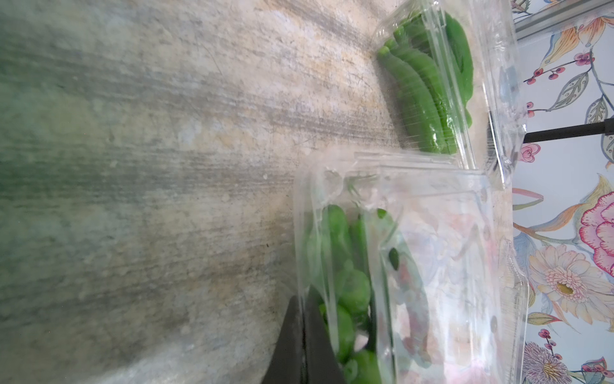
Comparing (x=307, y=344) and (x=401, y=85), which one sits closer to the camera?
(x=307, y=344)

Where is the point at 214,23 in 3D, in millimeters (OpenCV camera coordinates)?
(-47, -81, 113)

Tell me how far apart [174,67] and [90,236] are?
0.08 meters

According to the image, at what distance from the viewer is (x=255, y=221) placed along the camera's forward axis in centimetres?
12.5

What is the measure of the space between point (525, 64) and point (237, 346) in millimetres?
755

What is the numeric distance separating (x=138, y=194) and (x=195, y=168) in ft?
0.08

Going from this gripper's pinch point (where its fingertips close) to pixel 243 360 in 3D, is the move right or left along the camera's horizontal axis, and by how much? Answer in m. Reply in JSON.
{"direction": "left", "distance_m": 0.034}

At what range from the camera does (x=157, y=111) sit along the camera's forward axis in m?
0.10

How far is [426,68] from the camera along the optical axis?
171mm

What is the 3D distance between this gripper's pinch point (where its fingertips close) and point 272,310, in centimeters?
4.4

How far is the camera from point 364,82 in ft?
0.59

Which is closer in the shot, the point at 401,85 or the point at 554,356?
the point at 401,85

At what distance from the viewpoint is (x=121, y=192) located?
0.09 metres

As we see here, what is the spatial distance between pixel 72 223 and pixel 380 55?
0.731ft

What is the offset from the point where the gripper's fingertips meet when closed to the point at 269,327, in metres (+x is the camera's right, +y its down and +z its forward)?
(-0.021, 0.028, 0.034)

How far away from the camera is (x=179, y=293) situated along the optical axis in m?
0.10

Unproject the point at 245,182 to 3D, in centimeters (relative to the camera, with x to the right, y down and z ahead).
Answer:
(-3.3, -0.2, 12.2)

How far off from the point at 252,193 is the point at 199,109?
0.159ft

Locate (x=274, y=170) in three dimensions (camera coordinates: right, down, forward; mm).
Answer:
(-18, -10, 132)

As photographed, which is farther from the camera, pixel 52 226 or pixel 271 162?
pixel 271 162

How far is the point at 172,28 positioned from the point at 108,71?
3.5 cm

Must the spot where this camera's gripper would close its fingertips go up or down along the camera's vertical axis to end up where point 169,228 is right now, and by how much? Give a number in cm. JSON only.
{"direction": "up", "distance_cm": 3.2}

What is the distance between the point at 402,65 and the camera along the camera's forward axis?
17.8cm

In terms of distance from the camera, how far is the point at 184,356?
0.340 feet

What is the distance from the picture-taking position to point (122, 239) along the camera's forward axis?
0.09m

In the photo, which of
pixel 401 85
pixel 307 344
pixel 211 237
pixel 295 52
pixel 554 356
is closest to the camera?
pixel 307 344

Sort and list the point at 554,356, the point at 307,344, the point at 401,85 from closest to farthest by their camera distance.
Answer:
the point at 307,344, the point at 401,85, the point at 554,356
